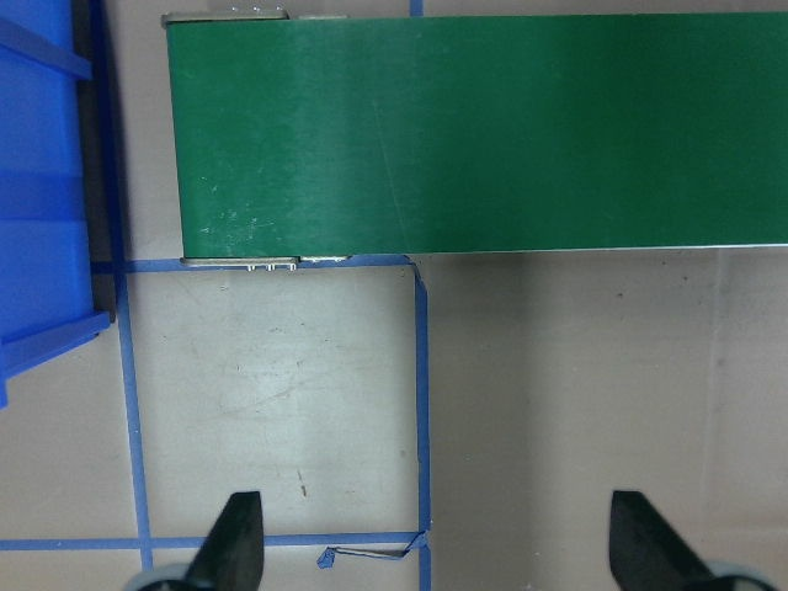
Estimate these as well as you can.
fingertip plane to the blue bin at (47, 317) = 23.5 centimeters.
the blue bin at (47, 317) vertical misalignment, end effector frame = 1.8 centimeters up.
the blue bin at (47, 317) side-to-side offset = 25.6 centimeters to the left.
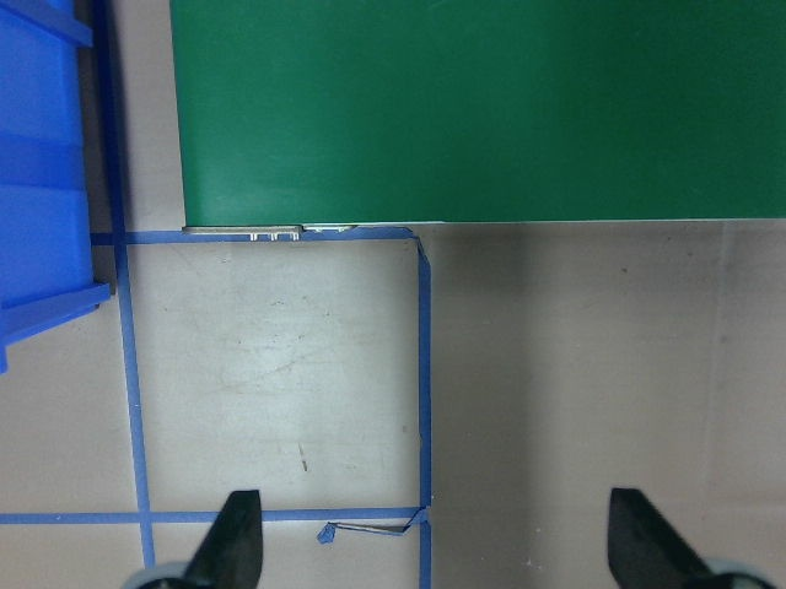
fingertip plane to the blue bin at (47, 287) = 23.2 centimeters.
the blue bin at (47, 287) vertical misalignment, end effector frame = 3.8 centimeters up.
the blue bin at (47, 287) side-to-side offset = 25.3 centimeters to the left.
